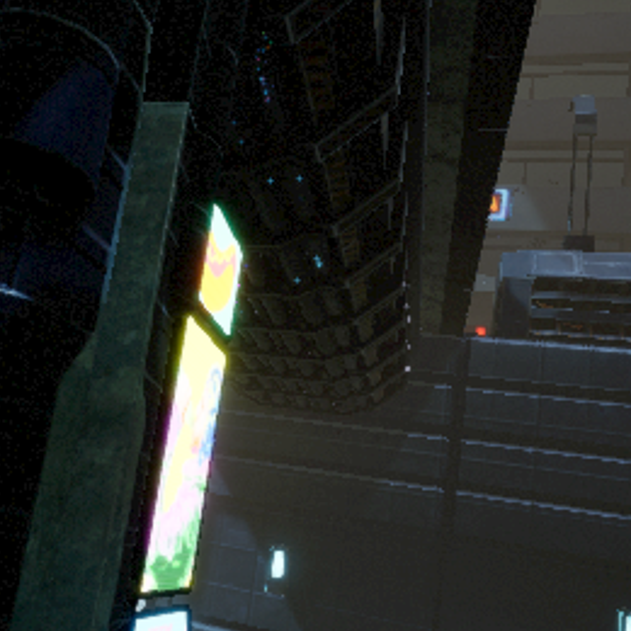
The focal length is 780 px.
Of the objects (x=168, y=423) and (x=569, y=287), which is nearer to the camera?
(x=168, y=423)

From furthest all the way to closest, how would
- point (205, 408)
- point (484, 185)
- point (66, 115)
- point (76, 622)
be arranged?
point (484, 185) → point (205, 408) → point (76, 622) → point (66, 115)

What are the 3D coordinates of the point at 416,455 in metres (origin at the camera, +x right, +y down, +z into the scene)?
(1.65, 2.56, 14.76)

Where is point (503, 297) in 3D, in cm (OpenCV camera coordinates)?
(330, -29, 1594)

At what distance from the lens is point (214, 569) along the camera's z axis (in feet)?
48.0

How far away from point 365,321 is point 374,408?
191 inches

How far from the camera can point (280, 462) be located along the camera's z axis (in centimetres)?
1515

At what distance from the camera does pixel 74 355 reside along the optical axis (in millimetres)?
1946

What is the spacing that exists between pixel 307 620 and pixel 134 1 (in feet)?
44.8

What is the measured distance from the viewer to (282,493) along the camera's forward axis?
14.8 metres

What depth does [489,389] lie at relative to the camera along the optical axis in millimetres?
15073

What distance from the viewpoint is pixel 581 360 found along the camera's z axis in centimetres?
1500

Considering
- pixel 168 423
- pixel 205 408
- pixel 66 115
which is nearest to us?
pixel 66 115

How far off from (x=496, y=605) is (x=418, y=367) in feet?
14.1

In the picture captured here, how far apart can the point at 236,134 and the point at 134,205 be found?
2671 mm

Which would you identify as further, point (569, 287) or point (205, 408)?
point (569, 287)

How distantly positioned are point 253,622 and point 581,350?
758 centimetres

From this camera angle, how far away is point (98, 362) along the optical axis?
245 centimetres

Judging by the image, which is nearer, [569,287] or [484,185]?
[484,185]

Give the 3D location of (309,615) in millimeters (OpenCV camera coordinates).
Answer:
(-210, 5481, 14262)

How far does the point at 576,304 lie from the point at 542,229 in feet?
34.0

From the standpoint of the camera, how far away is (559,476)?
1444cm

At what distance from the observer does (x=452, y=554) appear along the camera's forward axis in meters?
14.4
